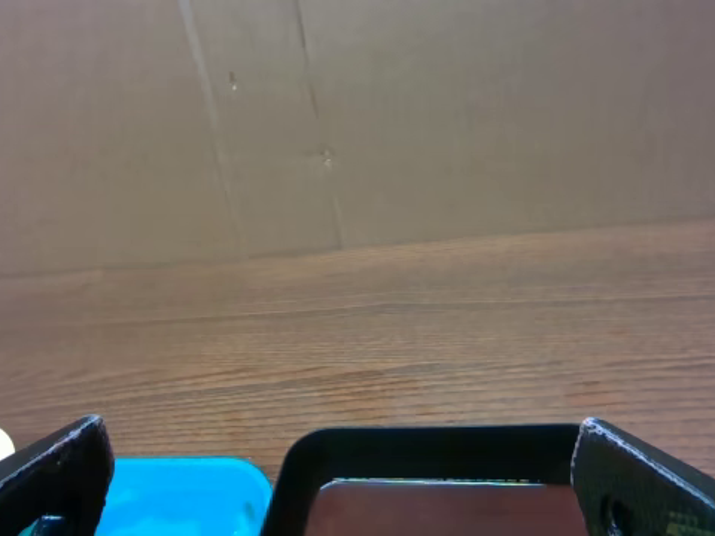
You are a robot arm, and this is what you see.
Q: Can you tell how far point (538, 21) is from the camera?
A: 51.2 cm.
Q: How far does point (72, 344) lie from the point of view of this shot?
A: 54.4 cm.
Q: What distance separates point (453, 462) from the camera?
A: 29.0 cm.
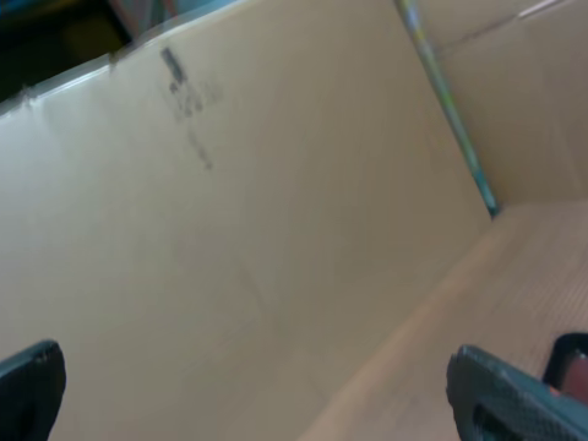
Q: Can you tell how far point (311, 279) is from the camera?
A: 82.3 cm.
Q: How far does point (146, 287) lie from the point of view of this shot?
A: 65.5 cm.
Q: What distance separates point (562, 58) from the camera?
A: 86.9 cm.
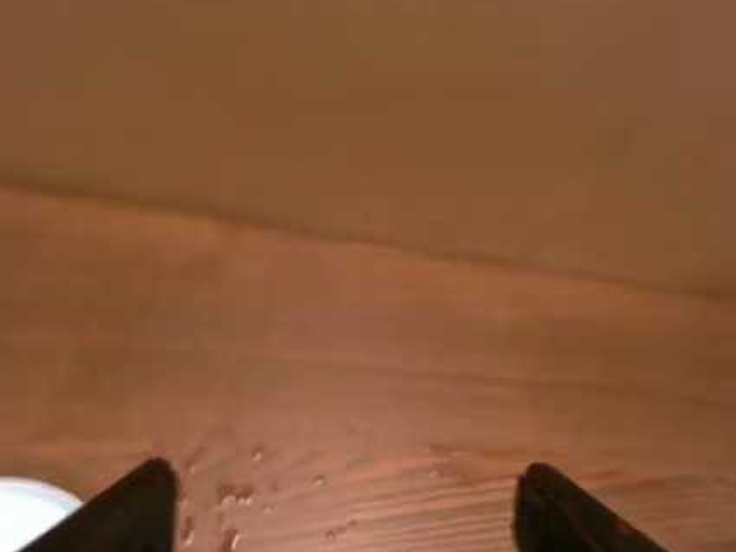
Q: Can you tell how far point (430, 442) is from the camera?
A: 52.2 cm.
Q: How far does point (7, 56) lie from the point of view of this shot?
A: 46.9 cm.
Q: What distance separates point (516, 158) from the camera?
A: 58.4 cm.
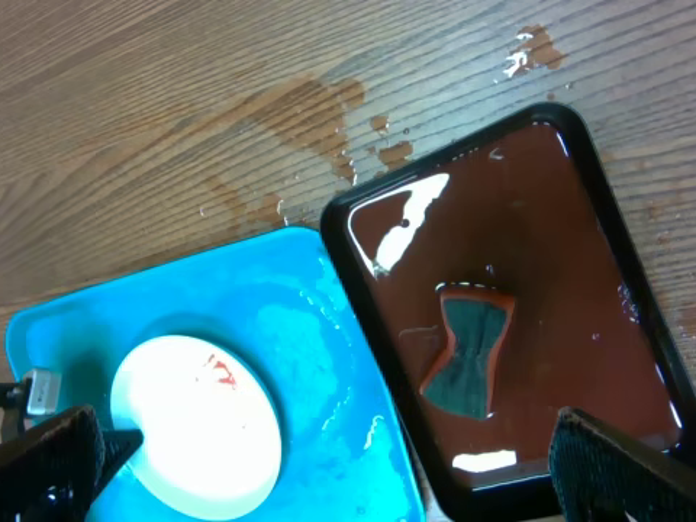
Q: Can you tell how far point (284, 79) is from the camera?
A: 38.1 cm.
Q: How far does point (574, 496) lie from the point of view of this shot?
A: 8.9 cm.
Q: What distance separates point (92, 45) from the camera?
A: 42.5 cm.
